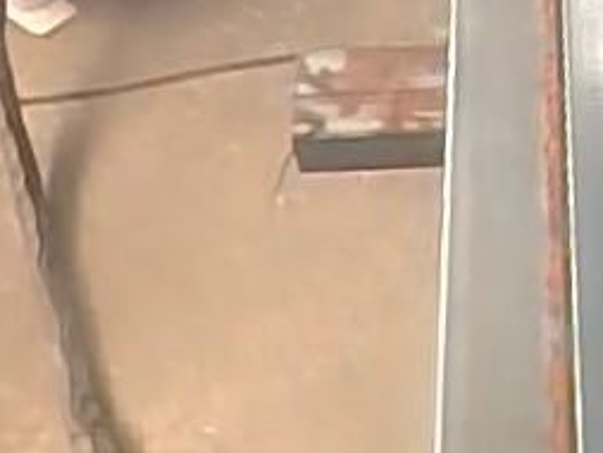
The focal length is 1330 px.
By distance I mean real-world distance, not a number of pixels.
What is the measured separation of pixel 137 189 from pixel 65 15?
1.015 ft

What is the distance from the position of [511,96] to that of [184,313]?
1.032m

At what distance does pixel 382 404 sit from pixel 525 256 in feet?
2.957

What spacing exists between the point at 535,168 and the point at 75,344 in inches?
41.02

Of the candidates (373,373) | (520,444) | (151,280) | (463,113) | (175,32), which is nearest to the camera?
(520,444)

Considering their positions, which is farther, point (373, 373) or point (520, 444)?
point (373, 373)

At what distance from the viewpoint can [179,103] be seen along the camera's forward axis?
1678 millimetres

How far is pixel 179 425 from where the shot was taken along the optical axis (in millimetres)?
1394

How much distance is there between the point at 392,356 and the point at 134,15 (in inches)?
26.43

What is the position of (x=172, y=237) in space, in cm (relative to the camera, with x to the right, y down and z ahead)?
(-14.7, 1.3, 157.5)

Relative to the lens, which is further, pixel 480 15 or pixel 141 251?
pixel 141 251

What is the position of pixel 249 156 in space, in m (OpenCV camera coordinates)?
(-0.060, -0.082, 1.596)

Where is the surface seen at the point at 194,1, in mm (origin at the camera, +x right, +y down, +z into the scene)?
(-140, -299, 1821)

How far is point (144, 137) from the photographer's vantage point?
5.487 ft

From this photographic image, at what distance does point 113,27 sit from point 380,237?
0.532 metres

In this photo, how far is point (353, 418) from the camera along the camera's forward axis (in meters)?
1.343

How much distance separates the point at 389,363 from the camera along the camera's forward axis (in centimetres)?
138.3

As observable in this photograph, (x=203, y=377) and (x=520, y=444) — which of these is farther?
(x=203, y=377)

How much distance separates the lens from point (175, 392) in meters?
1.430

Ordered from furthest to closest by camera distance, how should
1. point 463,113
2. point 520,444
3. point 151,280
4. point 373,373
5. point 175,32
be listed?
point 175,32 → point 151,280 → point 373,373 → point 463,113 → point 520,444

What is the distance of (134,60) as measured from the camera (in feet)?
5.755

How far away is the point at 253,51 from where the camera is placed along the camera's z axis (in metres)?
1.705

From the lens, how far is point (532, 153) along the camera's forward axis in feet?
1.604
